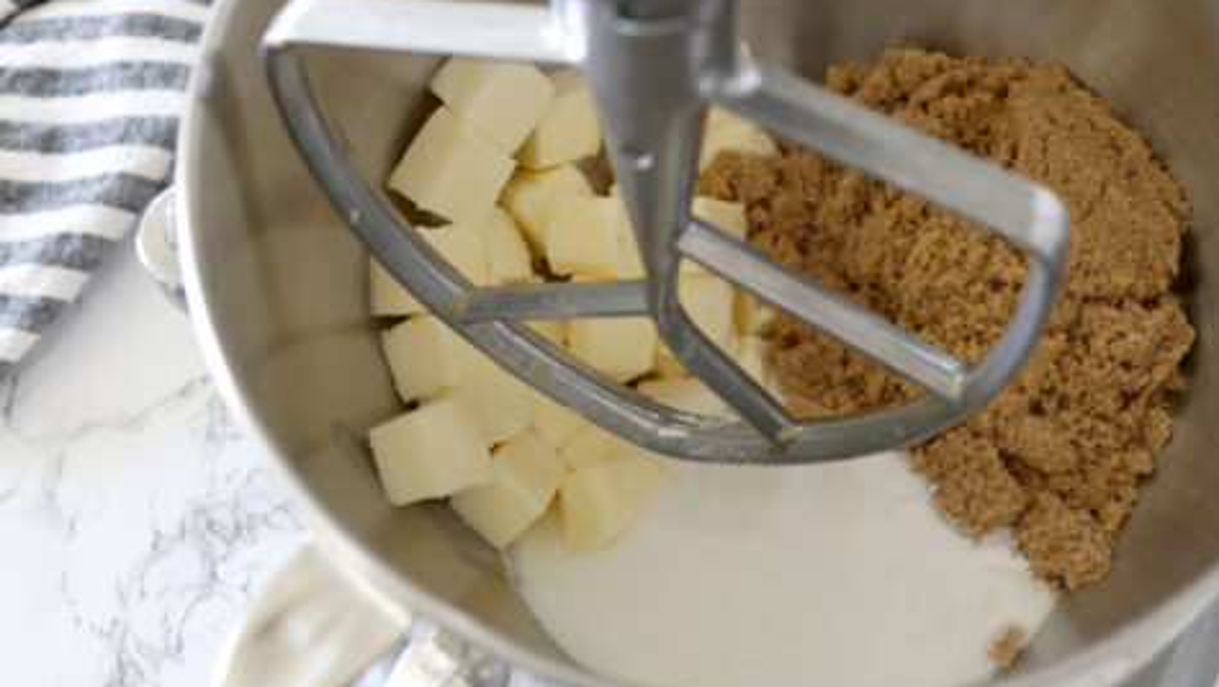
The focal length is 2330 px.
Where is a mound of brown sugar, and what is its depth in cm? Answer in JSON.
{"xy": [975, 286], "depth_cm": 52.7}
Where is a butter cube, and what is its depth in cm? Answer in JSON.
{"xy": [451, 171], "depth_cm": 52.7}
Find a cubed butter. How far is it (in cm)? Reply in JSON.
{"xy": [495, 96], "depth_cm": 52.8}
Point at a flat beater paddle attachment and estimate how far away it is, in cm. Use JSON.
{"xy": [657, 117], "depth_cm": 38.7}
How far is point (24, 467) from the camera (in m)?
0.538
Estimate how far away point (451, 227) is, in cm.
52.2
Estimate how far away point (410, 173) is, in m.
0.530
